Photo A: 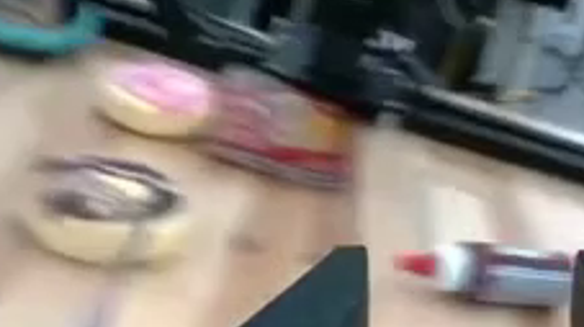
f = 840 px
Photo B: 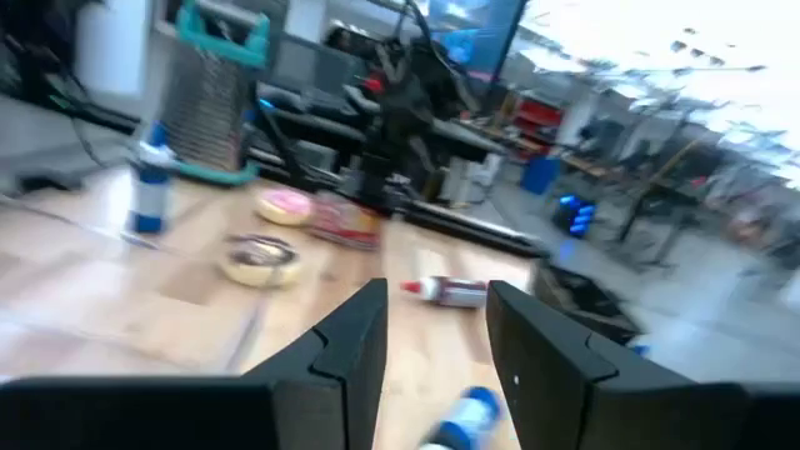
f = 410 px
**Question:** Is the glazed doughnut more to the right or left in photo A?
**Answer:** left

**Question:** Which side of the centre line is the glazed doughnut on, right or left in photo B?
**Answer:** left

